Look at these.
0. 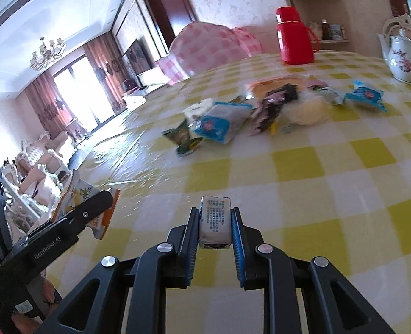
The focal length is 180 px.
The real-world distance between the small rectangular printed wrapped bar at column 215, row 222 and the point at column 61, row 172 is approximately 378.4 cm.
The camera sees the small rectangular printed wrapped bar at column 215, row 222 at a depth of 10.7 cm.
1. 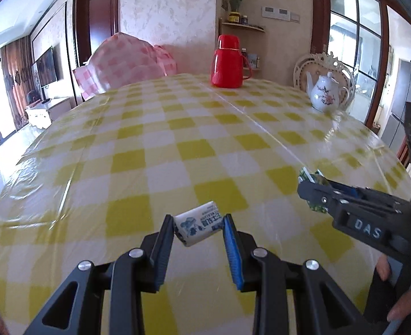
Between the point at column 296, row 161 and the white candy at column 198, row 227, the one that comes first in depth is the white candy at column 198, row 227.
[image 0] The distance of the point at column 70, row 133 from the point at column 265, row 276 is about 566.9 cm.
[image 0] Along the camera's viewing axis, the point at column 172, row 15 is 177.3 cm out.
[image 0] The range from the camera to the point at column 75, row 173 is 15.5 cm.
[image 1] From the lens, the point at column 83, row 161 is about 26.6 cm away.
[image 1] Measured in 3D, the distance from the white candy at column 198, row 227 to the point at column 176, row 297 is 7.5 cm.
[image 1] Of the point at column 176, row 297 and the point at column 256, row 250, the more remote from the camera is the point at column 176, row 297.
